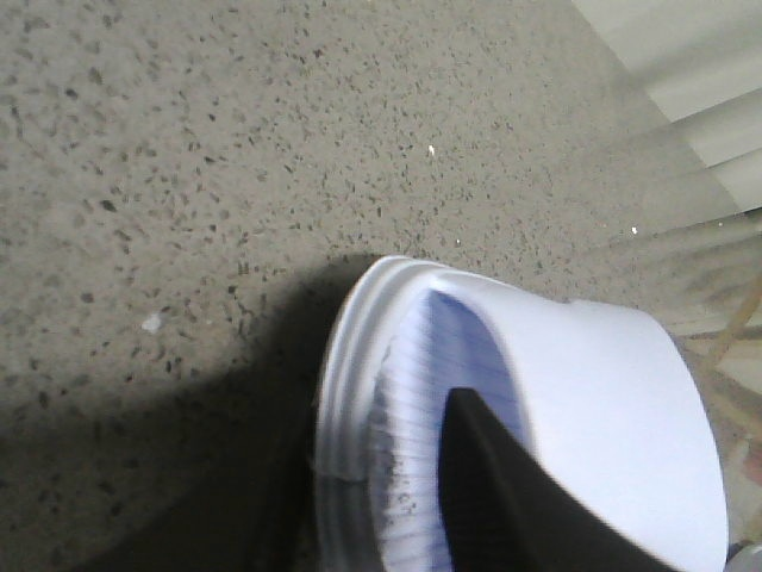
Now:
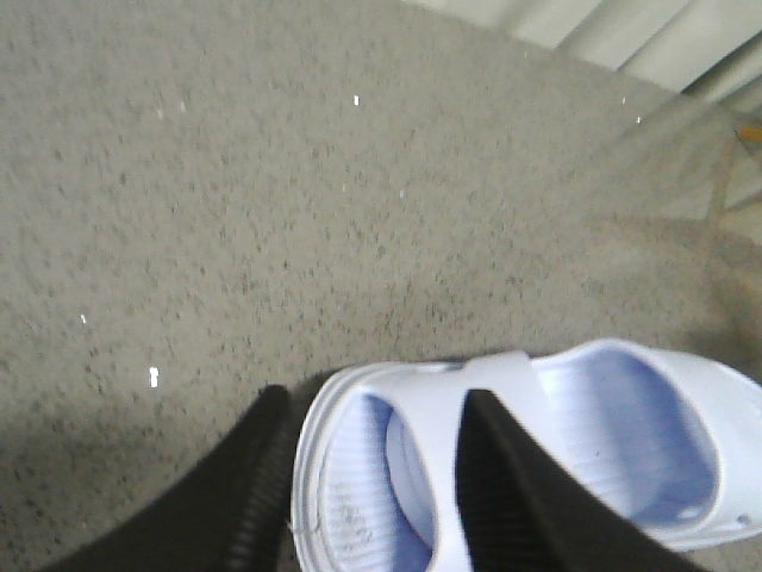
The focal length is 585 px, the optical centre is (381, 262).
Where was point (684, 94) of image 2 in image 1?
[746, 215]
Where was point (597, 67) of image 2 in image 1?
[694, 158]
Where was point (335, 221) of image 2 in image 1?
[501, 219]
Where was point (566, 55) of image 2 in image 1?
[677, 133]
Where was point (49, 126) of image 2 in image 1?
out of view
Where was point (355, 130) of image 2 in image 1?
[528, 122]
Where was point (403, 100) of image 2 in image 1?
[566, 111]
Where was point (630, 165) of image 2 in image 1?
[708, 269]
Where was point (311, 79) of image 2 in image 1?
[501, 44]
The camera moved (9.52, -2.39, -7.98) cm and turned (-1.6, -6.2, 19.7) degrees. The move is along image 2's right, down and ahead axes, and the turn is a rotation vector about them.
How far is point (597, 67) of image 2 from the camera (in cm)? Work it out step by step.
Match in image 1: (694, 158)
Lens distortion: small
Without the rotation = (694, 158) rotated by (1.6, 6.2, -19.7) degrees = (721, 16)
Parallax in x = 721 - 597 = 124 px
Pixels from centre = 721 - 381 = 340 px
Depth = (focal length * move right - pixels from centre * move ahead) / parallax = (585 * 9.52 - 340 * (-7.98)) / 124 = (5569.2 - (-2713.2)) / 124 = 8282.4 / 124 = 66.8 cm
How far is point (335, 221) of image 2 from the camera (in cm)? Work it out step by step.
Match in image 1: (501, 219)
Lens distortion: small
Without the rotation = (501, 219) rotated by (1.6, 6.2, -19.7) degrees = (543, 151)
Parallax in x = 543 - 335 = 208 px
Pixels from centre = 543 - 381 = 162 px
Depth = (focal length * move right - pixels from centre * move ahead) / parallax = (585 * 9.52 - 162 * (-7.98)) / 208 = (5569.2 - (-1292.76)) / 208 = 6861.96 / 208 = 33.0 cm
